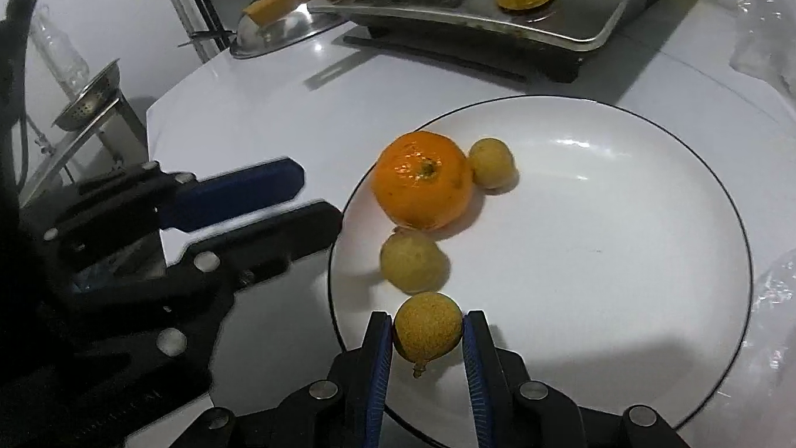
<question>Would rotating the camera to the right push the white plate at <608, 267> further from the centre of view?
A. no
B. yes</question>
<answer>A. no</answer>
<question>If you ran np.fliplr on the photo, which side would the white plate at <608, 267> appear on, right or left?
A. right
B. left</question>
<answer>B. left</answer>
